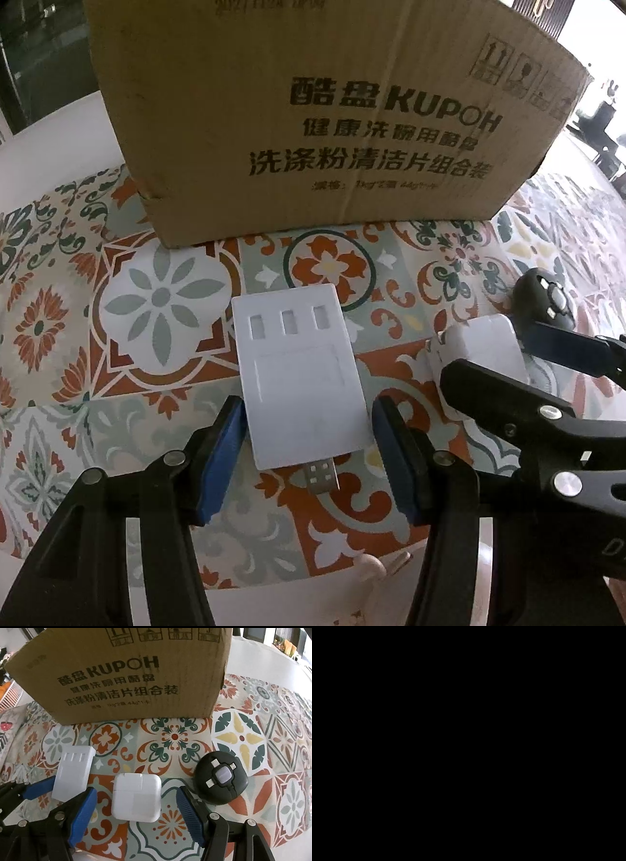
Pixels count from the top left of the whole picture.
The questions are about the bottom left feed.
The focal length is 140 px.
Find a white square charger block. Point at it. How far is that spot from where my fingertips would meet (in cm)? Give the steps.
Where the fingertips would meet: at (137, 790), depth ≈ 12.9 cm
White square charger block: at (136, 798), depth ≈ 11.6 cm
Forward = object depth - fingertip depth = 11.6 - 12.9 = -1.3 cm
Right of the fingertips ≈ -0.1 cm
Down from the fingertips ≈ 0.3 cm
Straight-line distance = √(forward² + right² + down²) = √((-1.3)² + (-0.1)² + 0.3²) = 1.3 cm
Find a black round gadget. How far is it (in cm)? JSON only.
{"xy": [222, 778], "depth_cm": 10.6}
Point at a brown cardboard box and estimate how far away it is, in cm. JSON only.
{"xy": [129, 671], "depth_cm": 10.9}
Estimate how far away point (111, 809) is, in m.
0.118
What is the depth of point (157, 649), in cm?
8.5
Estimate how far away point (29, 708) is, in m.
0.300
